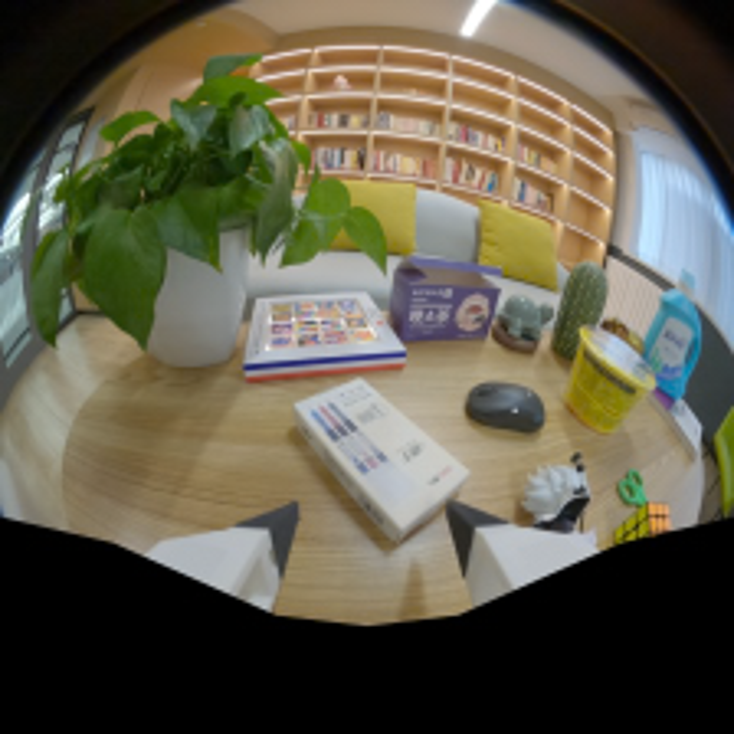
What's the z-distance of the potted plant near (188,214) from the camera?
About 15.8 cm
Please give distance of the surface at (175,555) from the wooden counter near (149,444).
About 22.0 cm
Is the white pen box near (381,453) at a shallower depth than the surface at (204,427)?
Yes
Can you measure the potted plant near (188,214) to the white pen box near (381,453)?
About 23.7 cm
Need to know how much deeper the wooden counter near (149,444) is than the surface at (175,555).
About 15.5 cm
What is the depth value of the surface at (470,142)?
About 169.7 cm
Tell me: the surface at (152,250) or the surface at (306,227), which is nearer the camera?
The surface at (152,250)
